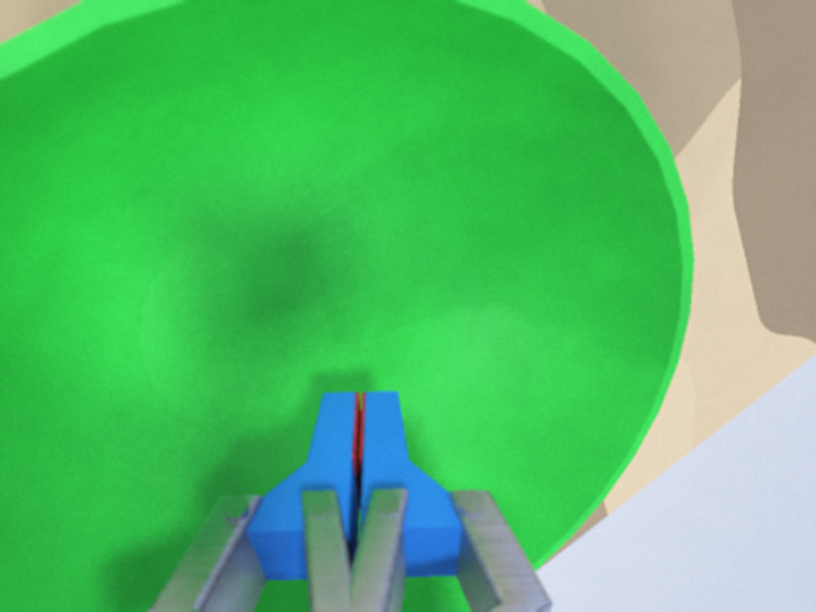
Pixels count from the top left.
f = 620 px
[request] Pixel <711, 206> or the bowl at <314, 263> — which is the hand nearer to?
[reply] The bowl
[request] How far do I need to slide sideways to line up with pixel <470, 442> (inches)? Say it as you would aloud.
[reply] One inch right
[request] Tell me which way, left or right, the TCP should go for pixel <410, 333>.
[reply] Right
